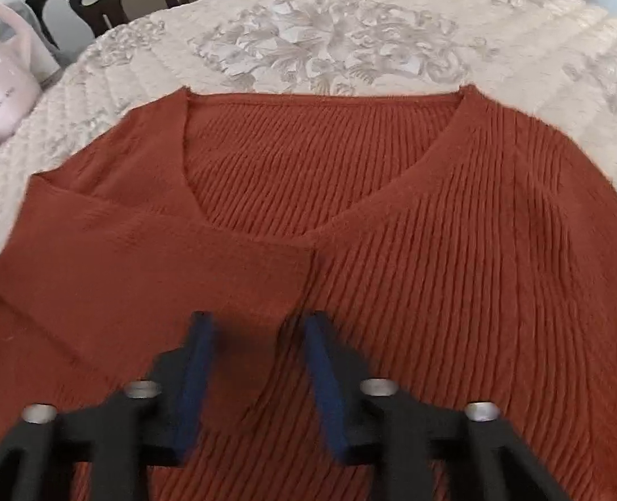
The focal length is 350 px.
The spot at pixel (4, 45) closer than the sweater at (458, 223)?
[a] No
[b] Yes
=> a
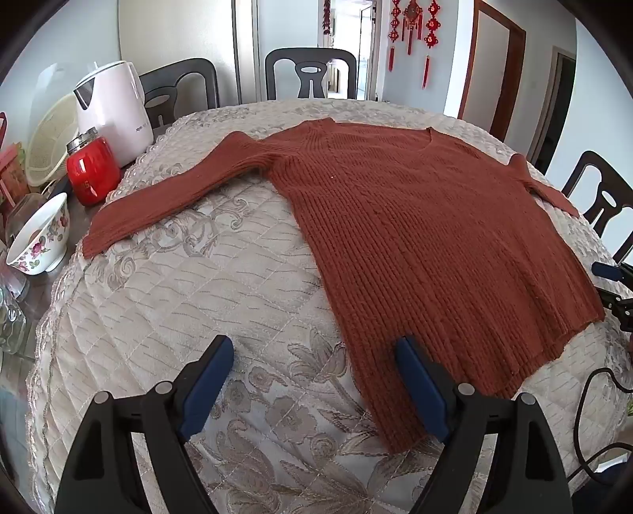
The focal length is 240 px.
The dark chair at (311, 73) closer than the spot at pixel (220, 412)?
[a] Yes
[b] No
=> b
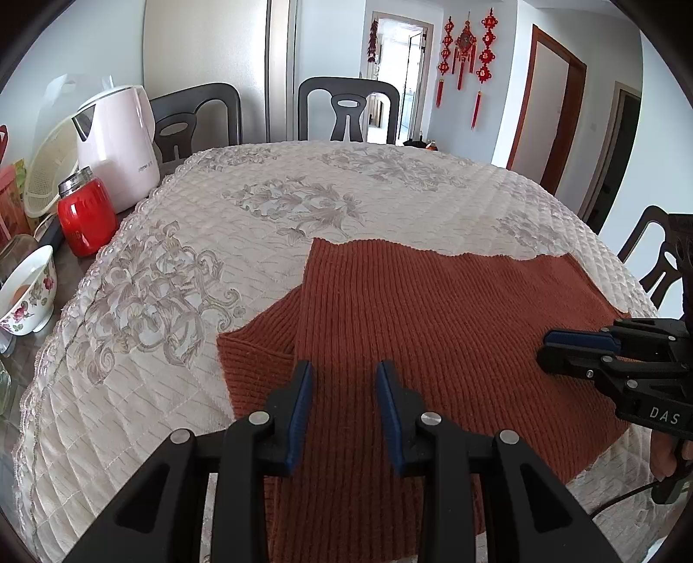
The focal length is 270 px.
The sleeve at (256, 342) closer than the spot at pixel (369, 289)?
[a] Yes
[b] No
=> a
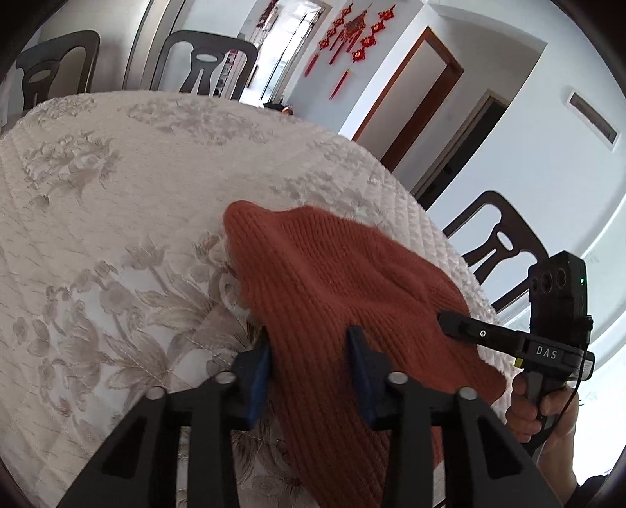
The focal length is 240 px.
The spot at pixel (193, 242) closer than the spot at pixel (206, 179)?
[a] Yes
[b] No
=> a
